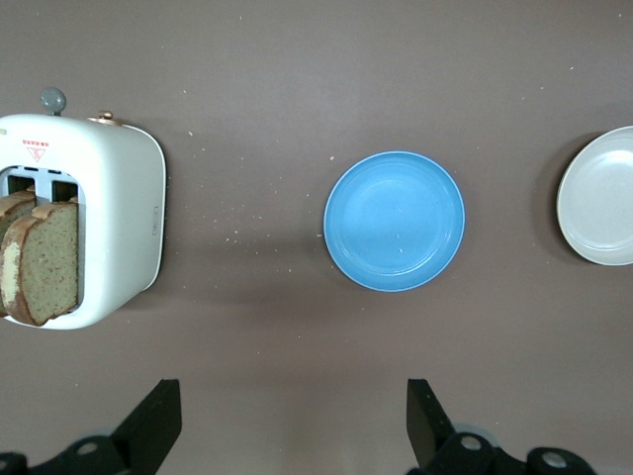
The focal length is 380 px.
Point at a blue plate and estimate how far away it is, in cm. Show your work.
Pixel: (394, 210)
Opposite edges: (323, 221), (464, 221)
Apparent size = 464 − 323 = 141 px
True size ≈ 20.0 cm
Depth = focal length × true size ÷ apparent size = 380 × 20.0 ÷ 141 = 53.9 cm
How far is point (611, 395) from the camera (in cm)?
63.6
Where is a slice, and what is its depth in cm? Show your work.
Pixel: (38, 252)
Opposite edges: (39, 207), (39, 325)
Apparent size = 325 − 207 = 118 px
True size ≈ 10.7 cm
Depth = focal length × true size ÷ apparent size = 380 × 10.7 ÷ 118 = 34.5 cm
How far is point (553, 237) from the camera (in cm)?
57.6
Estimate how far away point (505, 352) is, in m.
0.614
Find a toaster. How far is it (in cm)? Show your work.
Pixel: (102, 160)
Opposite edges: (83, 120), (83, 327)
Apparent size = 327 − 120 = 207 px
True size ≈ 21.7 cm
Depth = focal length × true size ÷ apparent size = 380 × 21.7 ÷ 207 = 39.8 cm
